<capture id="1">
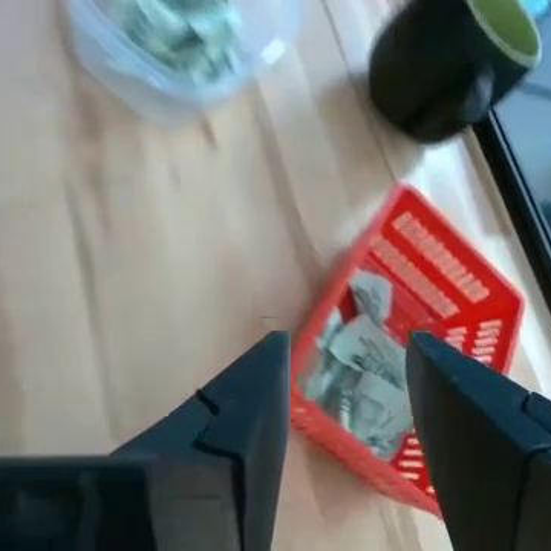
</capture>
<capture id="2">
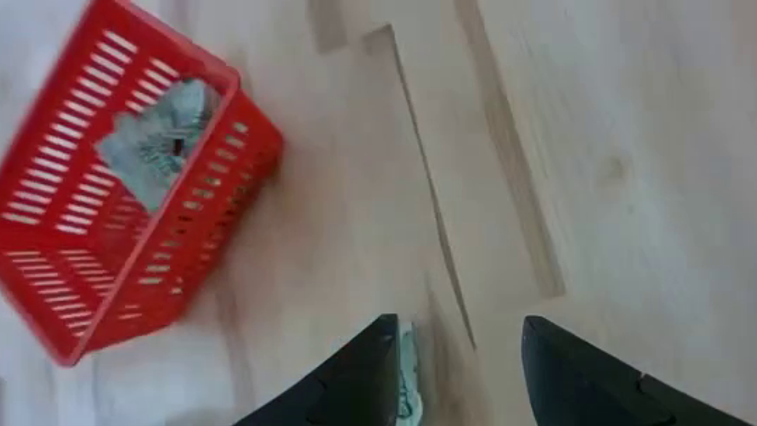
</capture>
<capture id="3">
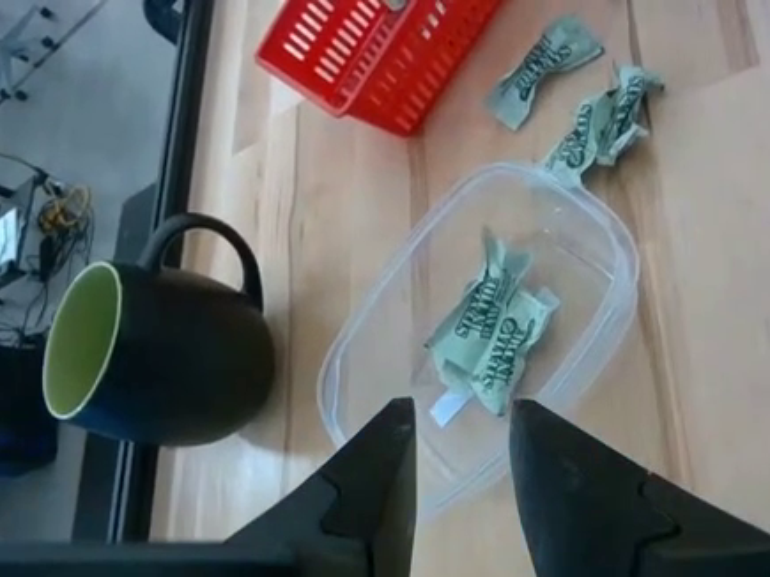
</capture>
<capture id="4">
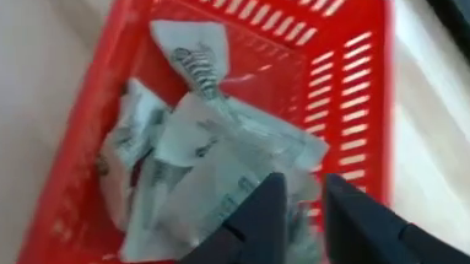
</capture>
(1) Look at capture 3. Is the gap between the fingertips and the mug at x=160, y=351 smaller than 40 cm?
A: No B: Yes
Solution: B
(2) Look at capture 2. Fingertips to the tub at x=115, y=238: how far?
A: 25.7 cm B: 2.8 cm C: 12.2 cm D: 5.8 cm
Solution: A
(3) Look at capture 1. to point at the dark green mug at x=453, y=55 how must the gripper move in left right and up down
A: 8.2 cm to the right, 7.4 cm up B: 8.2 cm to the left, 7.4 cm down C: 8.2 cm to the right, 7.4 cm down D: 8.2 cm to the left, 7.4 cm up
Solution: A
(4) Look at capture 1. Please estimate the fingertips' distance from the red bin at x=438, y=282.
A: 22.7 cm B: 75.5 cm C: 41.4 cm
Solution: A
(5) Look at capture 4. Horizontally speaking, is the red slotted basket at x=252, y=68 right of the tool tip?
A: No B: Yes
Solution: A
